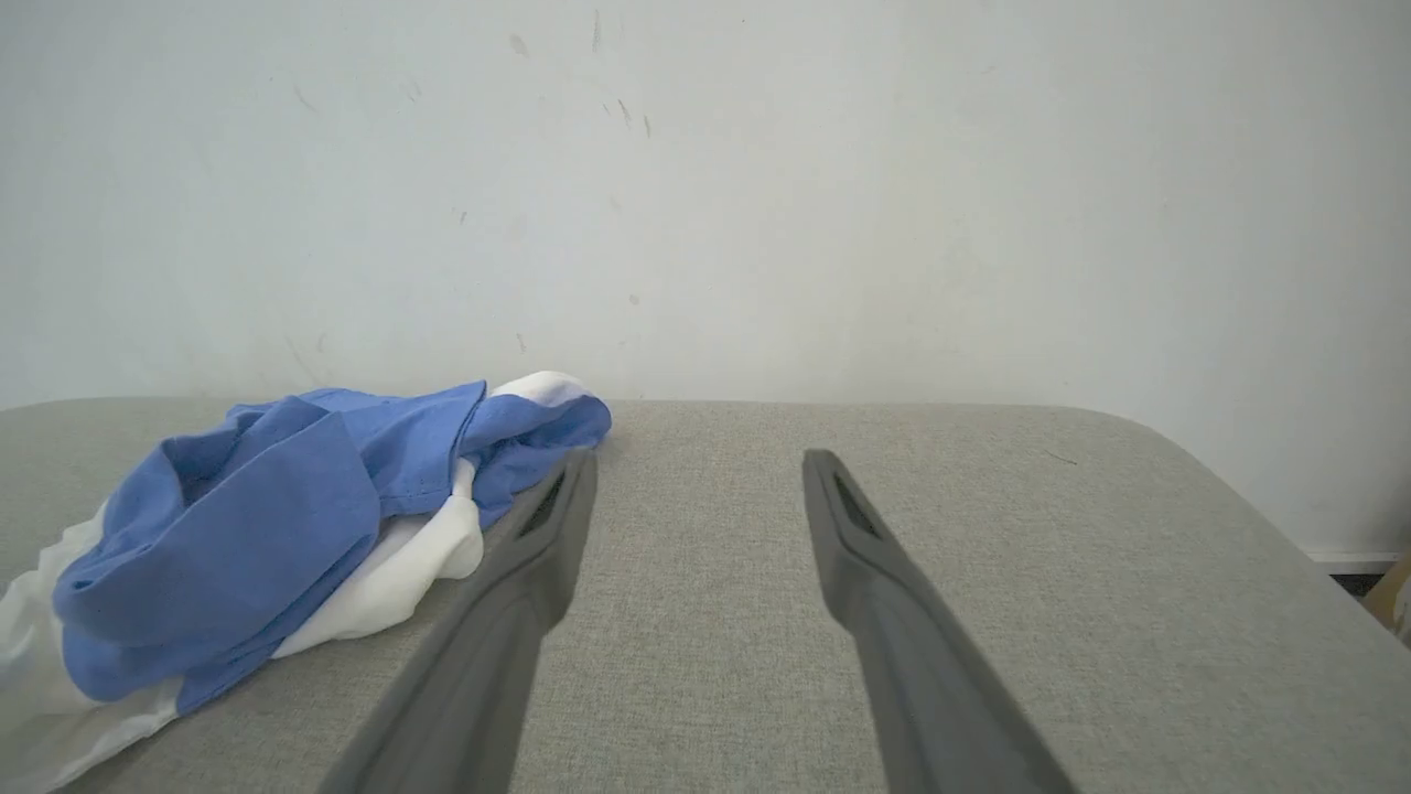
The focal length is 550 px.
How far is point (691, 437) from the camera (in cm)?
38.8
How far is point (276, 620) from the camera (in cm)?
21.8
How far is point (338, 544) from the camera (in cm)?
22.8
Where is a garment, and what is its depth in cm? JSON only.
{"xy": [271, 538], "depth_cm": 20.7}
